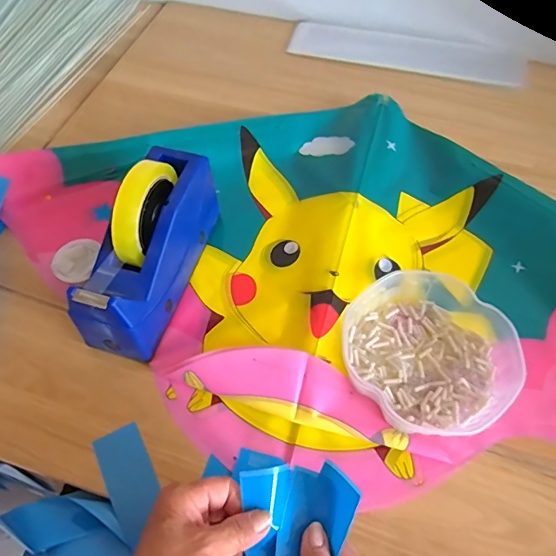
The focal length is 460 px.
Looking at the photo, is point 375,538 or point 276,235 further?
point 276,235

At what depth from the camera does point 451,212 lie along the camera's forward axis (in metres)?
0.56

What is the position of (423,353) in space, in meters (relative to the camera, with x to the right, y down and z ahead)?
(0.142, 0.074, 0.449)

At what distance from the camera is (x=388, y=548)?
1.199ft

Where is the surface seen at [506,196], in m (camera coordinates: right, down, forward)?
(0.274, -0.098, 0.551)

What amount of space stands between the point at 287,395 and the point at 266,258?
167 mm

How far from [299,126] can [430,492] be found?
46.4cm

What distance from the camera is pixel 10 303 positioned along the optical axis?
0.49 metres

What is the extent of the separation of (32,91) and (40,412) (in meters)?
0.51

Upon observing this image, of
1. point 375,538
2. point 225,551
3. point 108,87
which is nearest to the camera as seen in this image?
point 225,551

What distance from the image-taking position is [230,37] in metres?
0.77

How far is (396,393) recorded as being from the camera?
0.42 metres

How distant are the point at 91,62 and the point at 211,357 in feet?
1.94

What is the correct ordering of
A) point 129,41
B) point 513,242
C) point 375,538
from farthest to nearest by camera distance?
point 129,41, point 513,242, point 375,538

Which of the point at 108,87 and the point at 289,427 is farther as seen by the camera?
the point at 108,87

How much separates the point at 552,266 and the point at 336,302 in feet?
0.82

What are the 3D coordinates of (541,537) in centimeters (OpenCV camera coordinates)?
(21.5, 21.1, 37.3)

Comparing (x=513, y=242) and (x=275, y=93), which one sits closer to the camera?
(x=513, y=242)

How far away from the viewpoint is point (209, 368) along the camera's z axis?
16.54 inches

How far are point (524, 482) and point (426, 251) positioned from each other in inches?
9.89

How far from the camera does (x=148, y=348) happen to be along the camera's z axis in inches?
17.02

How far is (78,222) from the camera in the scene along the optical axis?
0.55 metres

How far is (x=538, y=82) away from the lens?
0.70 metres
